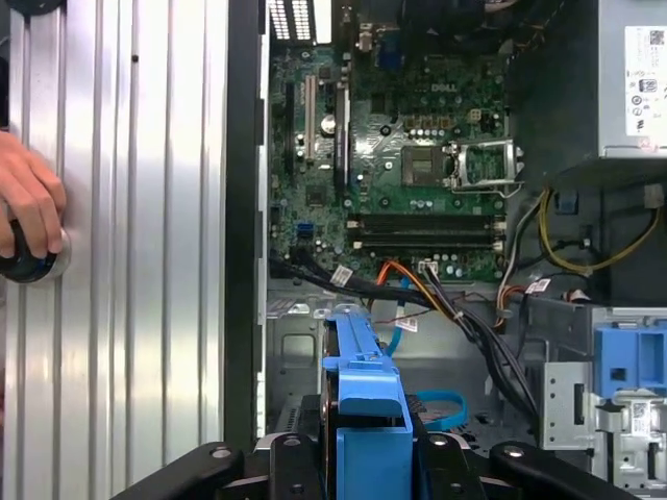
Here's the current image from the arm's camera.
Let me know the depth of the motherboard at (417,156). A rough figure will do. 43 centimeters.
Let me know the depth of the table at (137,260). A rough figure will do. 46 centimeters.
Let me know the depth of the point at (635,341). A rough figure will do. 28 centimeters.
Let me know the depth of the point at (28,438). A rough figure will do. 45 centimeters.
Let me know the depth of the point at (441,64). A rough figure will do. 44 centimeters.
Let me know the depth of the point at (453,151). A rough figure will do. 43 centimeters.
